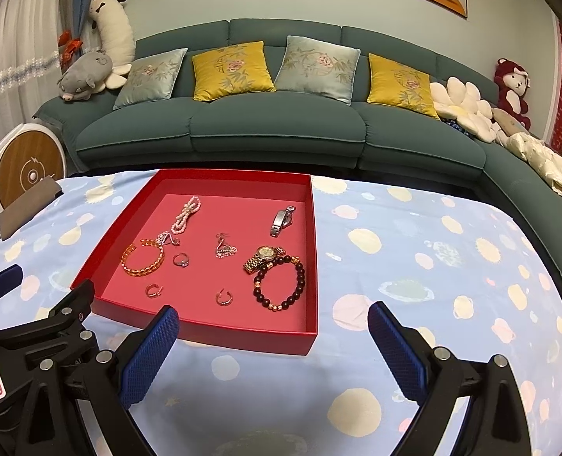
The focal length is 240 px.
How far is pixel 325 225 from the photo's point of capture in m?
0.332

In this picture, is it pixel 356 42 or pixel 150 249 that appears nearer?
pixel 150 249

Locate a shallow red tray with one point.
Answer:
(312,232)

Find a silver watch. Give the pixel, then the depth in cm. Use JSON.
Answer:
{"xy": [282, 220], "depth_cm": 31.2}

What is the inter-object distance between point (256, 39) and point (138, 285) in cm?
152.4

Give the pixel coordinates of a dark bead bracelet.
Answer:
(280,282)

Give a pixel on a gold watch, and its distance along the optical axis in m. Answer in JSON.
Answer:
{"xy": [263, 257], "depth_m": 0.263}

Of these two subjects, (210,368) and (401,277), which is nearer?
(210,368)

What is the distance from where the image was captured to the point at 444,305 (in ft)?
0.758

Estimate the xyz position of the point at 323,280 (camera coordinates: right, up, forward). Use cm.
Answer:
(4.8, -5.8, 26.0)

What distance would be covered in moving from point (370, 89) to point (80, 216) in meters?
1.400

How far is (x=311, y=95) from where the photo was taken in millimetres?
1077

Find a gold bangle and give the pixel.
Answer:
(142,260)

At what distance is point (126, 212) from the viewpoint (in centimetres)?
26.6

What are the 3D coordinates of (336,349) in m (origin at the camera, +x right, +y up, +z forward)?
(0.053, -0.112, 0.198)

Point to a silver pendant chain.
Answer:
[224, 248]

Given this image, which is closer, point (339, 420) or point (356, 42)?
point (339, 420)

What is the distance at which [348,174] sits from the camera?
107.9 cm

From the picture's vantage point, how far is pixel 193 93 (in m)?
1.150

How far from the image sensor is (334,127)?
855 mm

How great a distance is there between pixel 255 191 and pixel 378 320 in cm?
29.7

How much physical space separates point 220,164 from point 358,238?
0.909 meters

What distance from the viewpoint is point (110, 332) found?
0.186 meters
